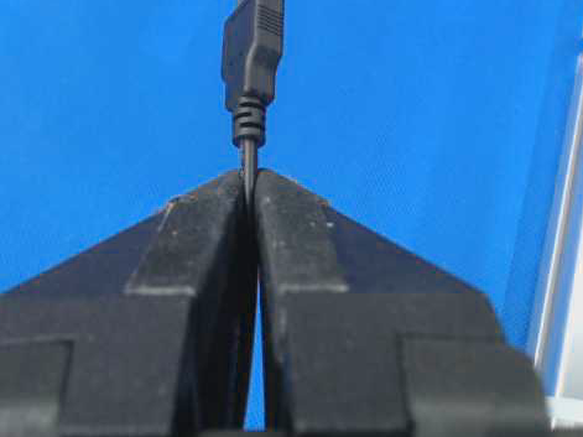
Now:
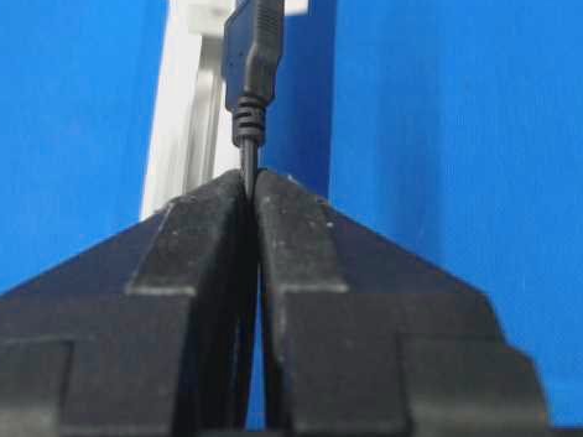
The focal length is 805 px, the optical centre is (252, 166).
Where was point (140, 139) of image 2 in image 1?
out of view
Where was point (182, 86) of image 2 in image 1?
out of view
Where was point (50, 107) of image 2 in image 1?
out of view
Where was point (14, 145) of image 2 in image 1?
out of view
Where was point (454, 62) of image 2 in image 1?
out of view
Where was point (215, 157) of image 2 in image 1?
out of view
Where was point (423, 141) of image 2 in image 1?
out of view
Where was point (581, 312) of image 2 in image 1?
out of view
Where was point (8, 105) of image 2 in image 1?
out of view
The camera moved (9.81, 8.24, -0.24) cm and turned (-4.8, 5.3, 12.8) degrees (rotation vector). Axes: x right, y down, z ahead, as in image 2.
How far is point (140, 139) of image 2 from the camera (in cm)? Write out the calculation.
Match in image 1: out of view, so can't triangulate
Depth by eye ~ 24.9 cm
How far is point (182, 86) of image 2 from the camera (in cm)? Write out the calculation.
Match in image 1: out of view, so can't triangulate
Depth by eye ~ 23.0 cm
